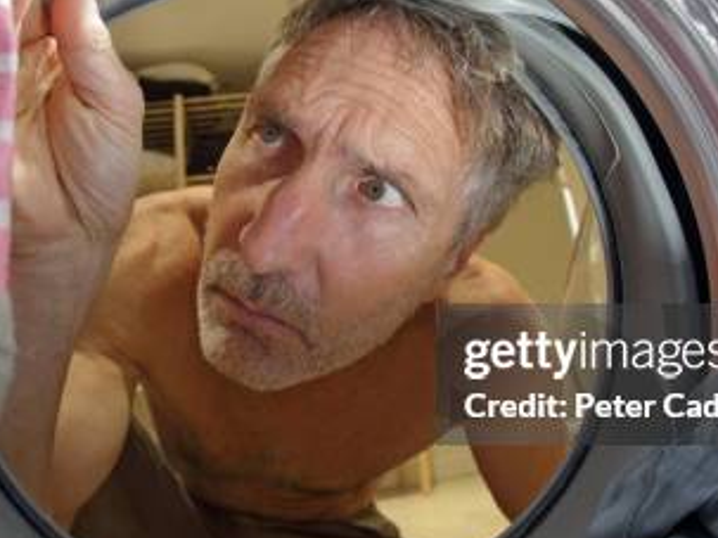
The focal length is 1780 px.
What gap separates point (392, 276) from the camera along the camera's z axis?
929mm

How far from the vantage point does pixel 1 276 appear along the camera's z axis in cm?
71

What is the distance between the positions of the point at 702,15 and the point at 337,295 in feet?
0.80

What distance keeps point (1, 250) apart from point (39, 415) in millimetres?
178

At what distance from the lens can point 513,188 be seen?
0.96 m

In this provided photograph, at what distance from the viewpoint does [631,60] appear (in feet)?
3.14

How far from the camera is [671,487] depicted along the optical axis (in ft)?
2.67

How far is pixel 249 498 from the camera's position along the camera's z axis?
958mm

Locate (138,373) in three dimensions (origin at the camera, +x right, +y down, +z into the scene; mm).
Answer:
(-115, 54, 925)

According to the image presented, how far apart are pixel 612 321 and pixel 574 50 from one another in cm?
15

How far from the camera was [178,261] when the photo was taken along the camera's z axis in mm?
917

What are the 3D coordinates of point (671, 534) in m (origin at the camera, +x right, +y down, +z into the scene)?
(0.14, 0.12, 0.80)

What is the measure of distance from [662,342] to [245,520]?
0.81 ft

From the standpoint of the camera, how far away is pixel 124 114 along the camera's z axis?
858 mm

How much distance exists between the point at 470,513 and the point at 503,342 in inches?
3.6

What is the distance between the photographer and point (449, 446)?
3.09 ft

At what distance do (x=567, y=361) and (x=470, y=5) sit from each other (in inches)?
7.8

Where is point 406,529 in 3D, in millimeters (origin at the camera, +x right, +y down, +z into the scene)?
(25, 139, 953)
